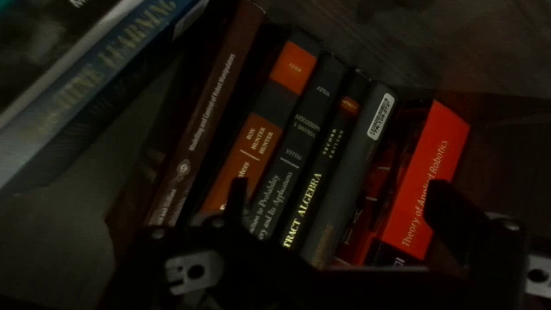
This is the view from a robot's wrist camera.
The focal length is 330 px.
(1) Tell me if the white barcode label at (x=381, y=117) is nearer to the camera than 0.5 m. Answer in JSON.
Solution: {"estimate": true}
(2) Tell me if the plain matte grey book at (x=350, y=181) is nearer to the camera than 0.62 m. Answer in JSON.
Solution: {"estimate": true}
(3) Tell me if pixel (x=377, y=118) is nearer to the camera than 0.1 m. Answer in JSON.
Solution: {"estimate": false}
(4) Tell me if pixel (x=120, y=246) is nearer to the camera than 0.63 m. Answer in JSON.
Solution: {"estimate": true}
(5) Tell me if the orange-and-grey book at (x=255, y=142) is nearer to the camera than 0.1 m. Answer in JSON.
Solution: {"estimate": false}
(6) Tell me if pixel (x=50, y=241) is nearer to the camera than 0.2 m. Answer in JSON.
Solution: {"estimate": false}
